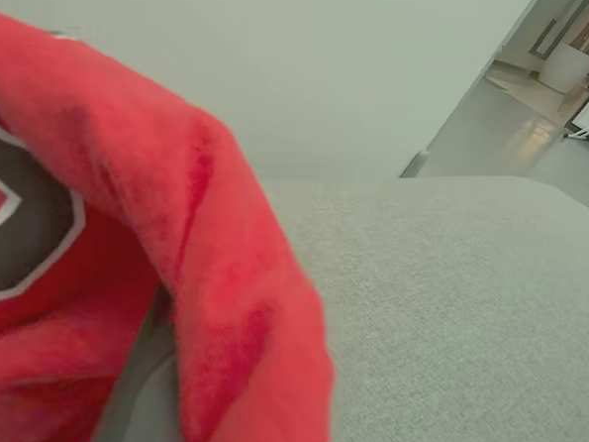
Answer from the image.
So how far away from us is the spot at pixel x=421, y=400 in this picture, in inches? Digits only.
11.6
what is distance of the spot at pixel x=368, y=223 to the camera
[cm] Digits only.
44.9
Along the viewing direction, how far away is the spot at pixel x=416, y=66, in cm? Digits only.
93.6
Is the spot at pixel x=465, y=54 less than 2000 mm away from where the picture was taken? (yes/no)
Yes
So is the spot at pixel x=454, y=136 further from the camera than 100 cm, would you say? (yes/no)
Yes
